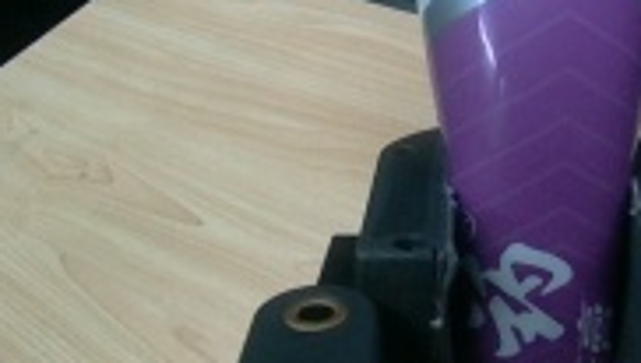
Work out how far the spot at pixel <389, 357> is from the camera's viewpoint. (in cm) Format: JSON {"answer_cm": 7.8}
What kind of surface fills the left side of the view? A light wood-grain tabletop
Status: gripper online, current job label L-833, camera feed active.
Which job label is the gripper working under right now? The current job label is L-833.
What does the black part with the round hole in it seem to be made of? Black plastic, by the look of it
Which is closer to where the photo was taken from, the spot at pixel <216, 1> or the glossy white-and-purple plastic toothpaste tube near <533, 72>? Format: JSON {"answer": "glossy white-and-purple plastic toothpaste tube near <533, 72>"}
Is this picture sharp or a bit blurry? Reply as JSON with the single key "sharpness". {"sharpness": "a bit blurry"}
